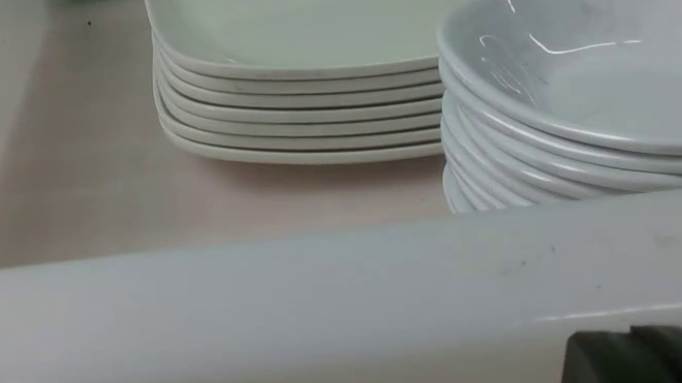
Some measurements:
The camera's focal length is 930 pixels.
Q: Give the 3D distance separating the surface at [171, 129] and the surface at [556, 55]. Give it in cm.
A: roughly 17 centimeters
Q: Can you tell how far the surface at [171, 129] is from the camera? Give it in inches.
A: roughly 16 inches
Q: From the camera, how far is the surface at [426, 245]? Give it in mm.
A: roughly 136 millimeters
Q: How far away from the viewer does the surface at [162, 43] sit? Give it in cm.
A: roughly 41 centimeters
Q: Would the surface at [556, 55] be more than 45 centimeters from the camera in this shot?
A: nope
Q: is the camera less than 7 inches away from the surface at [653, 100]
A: nope
